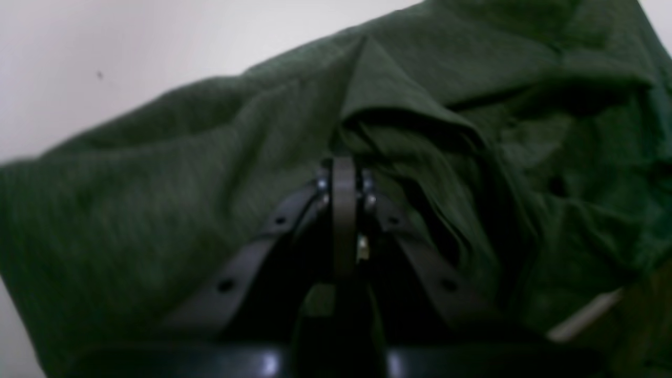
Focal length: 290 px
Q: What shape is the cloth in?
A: Irregular, with folds and wrinkles
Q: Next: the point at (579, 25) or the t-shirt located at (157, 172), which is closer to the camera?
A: Of the point at (579, 25) and the t-shirt located at (157, 172), the one in front from the camera's view is the t-shirt located at (157, 172).
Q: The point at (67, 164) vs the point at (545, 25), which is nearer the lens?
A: In the comparison between the point at (67, 164) and the point at (545, 25), the closer to the camera is the point at (67, 164).
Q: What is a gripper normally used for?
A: Grasping and holding objects
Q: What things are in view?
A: A crumpled dark green cloth on a pale surface, with a black gripper in front of it.
